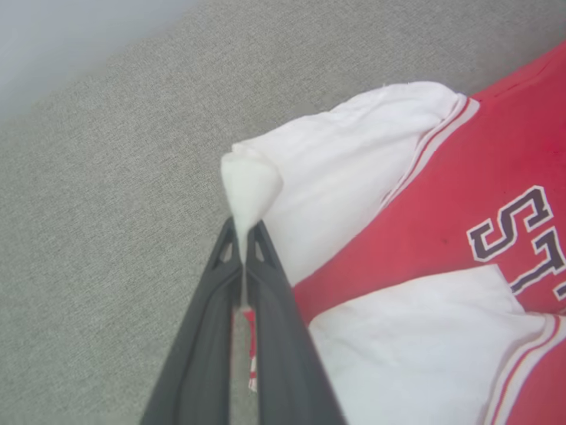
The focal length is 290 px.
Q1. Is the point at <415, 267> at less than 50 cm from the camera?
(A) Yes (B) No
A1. (A)

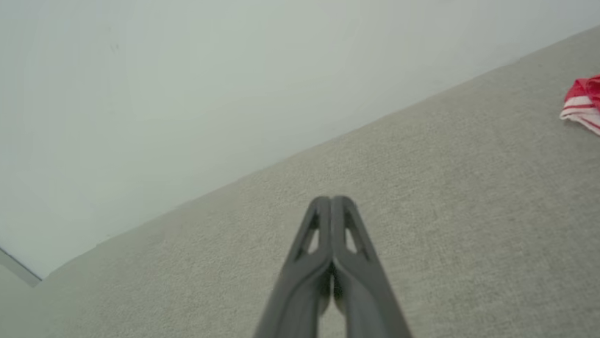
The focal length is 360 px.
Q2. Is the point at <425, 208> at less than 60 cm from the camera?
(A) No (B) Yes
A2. (B)

